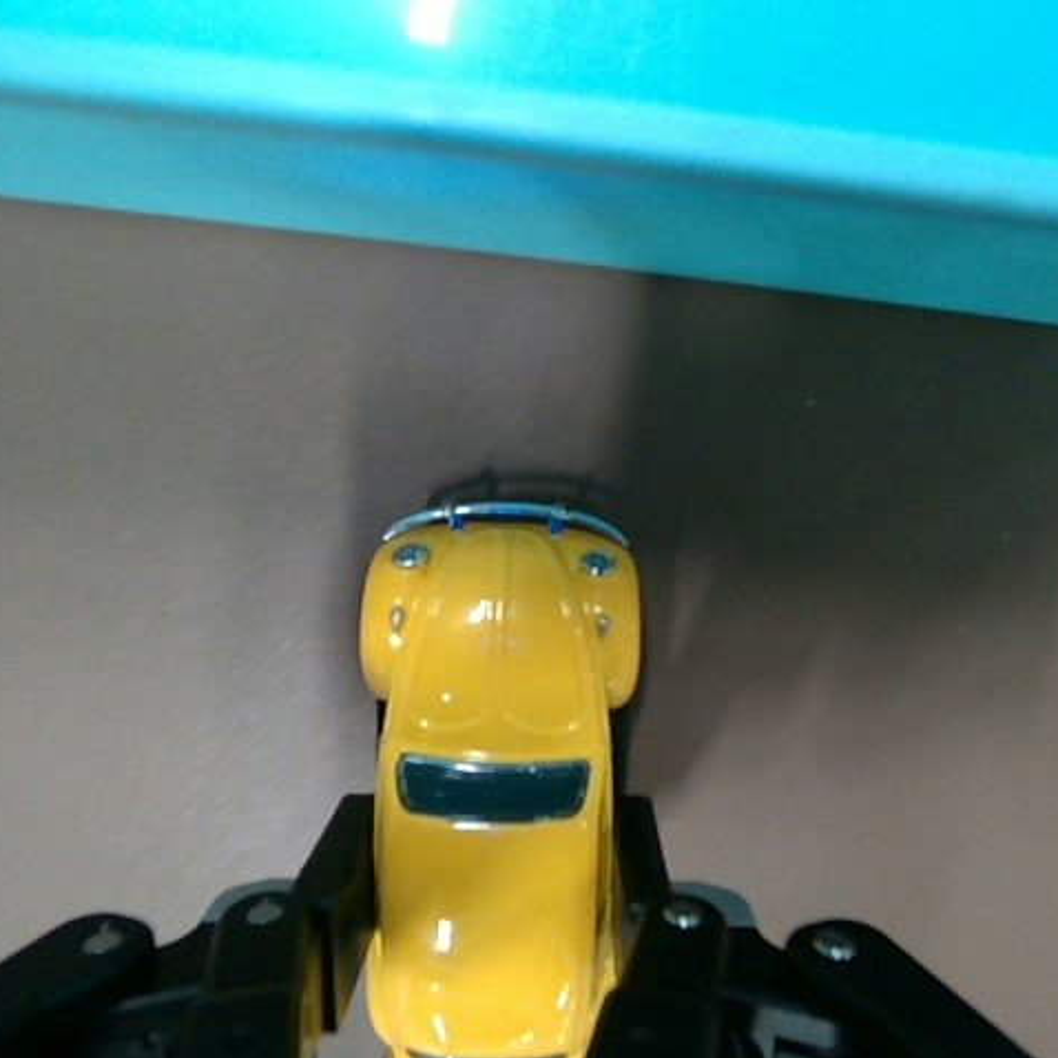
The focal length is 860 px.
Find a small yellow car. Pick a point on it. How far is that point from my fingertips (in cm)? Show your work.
Where the fingertips would meet: pixel (500, 846), depth ≈ 16.4 cm
Small yellow car: pixel (499, 618), depth ≈ 14.1 cm
Ahead = object depth - fingertip depth = 14.1 - 16.4 = -2.3 cm
Right of the fingertips ≈ 0.1 cm
Down from the fingertips ≈ -4.6 cm
Total distance = √(ahead² + right² + down²) = √((-2.3)² + 0.1² + (-4.6)²) = 5.1 cm
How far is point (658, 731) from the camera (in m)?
0.177
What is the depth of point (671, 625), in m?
0.174
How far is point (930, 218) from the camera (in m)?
0.099
